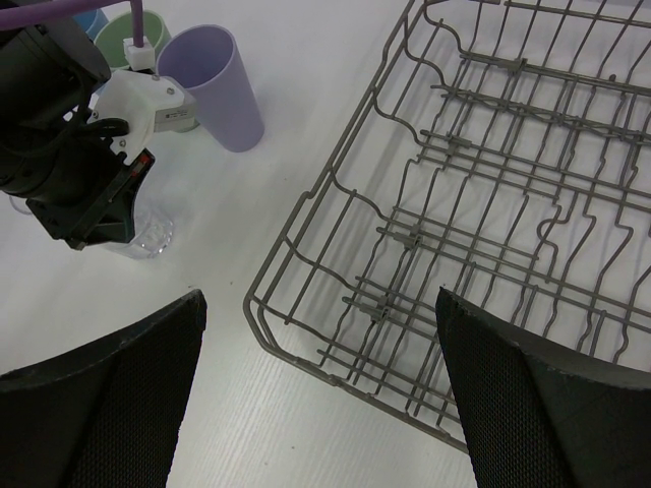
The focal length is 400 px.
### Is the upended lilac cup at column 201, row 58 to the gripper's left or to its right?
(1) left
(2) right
1

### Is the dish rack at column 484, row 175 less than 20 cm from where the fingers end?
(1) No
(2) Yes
1

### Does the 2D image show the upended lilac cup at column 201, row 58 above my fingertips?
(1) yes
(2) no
1

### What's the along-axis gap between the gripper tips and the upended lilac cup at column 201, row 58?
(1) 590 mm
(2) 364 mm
2

